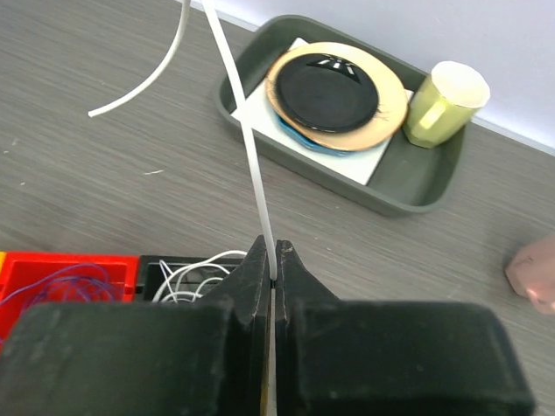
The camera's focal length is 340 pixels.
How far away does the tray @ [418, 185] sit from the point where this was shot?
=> 50 cm.
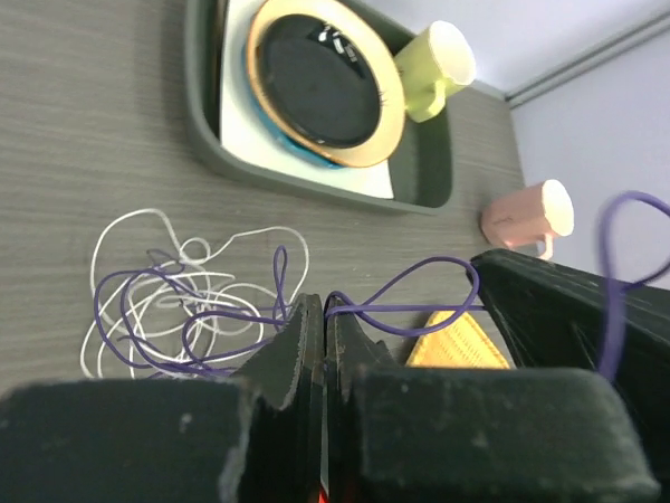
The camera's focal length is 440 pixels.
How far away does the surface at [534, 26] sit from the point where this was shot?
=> 68 cm.
